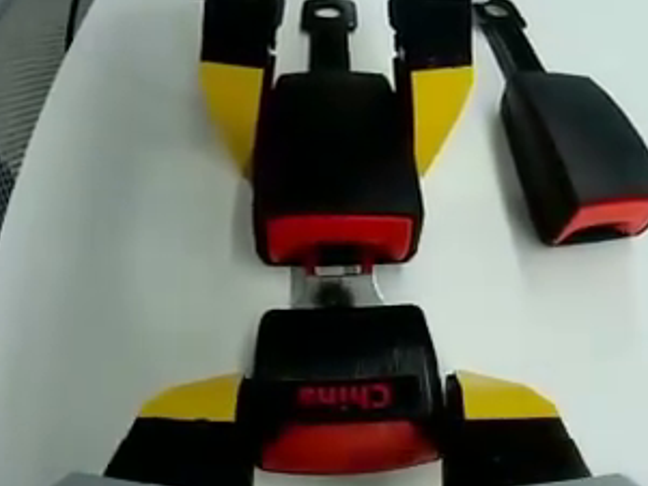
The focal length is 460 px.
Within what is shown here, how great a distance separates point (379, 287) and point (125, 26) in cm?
19.4

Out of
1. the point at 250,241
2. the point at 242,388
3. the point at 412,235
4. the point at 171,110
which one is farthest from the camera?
the point at 171,110

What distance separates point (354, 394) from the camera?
0.109 meters

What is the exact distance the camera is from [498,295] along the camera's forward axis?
0.482ft

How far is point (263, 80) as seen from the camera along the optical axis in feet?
0.443

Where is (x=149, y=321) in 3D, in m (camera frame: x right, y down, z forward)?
(-0.056, 0.027, 0.140)

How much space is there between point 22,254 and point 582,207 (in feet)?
0.660

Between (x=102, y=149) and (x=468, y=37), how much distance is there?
0.148 metres

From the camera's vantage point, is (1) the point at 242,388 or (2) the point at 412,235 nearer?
(1) the point at 242,388

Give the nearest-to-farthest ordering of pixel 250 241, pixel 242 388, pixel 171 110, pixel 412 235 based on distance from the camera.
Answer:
pixel 242 388
pixel 412 235
pixel 250 241
pixel 171 110

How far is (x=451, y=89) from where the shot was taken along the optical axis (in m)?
0.138

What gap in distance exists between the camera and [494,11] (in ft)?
0.690

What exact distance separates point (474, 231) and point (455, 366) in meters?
0.050

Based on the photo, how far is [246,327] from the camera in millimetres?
141

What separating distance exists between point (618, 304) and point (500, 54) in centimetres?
13.0

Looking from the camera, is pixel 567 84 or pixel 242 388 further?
pixel 567 84

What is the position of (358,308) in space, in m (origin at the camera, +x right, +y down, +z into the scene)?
(0.010, 0.019, 0.128)

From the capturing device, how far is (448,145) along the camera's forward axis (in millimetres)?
177

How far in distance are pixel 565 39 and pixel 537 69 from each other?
6.1cm

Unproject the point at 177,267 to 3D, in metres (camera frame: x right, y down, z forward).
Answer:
(-0.049, 0.009, 0.150)

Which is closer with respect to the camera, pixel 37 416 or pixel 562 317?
pixel 37 416

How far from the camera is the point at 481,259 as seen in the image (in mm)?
153

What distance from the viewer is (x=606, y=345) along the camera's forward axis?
0.450 ft
